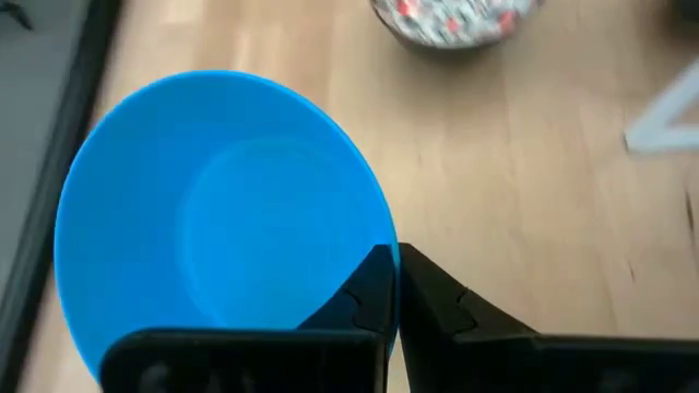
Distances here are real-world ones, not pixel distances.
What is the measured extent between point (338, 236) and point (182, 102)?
0.075 m

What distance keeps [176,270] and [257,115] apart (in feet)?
0.248

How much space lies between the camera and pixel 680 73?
0.261 m

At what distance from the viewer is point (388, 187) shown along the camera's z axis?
27.1 cm

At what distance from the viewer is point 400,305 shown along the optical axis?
0.086 metres

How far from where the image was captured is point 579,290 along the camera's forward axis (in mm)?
228

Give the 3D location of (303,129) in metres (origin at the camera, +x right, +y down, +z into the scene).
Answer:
(-0.018, -0.026, 0.128)

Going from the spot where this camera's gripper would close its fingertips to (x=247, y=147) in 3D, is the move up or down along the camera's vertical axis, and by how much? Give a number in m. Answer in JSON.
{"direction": "up", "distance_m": 0.041}

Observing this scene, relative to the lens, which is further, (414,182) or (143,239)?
(414,182)

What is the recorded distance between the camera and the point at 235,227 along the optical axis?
0.492ft

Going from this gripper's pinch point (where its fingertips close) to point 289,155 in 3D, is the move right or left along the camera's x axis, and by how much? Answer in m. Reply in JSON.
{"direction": "left", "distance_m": 0.035}

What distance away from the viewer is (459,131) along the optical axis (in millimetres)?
271

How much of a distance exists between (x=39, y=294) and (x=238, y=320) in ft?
0.949

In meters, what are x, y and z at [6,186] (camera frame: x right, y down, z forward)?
(-0.336, -0.014, 0.339)

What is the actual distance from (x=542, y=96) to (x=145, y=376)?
0.299m

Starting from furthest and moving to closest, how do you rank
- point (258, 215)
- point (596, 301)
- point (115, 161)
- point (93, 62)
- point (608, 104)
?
point (93, 62) → point (608, 104) → point (596, 301) → point (258, 215) → point (115, 161)

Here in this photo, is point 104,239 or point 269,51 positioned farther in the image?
point 269,51

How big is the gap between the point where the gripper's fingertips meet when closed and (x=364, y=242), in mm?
29

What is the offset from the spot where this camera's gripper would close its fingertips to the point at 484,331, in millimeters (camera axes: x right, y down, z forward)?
(11, 2, -52)

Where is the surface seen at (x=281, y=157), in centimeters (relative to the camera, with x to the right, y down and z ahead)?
(-2.9, -1.7, 14.3)

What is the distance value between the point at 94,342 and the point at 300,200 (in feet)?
0.283

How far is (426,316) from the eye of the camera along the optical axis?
66mm

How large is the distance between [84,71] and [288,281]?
381 millimetres

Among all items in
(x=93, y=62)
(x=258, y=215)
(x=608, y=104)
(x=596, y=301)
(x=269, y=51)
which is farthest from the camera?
(x=93, y=62)

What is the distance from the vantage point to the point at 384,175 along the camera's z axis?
274 mm

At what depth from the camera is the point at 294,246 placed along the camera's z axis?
0.146 metres

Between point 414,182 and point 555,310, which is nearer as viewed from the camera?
point 555,310
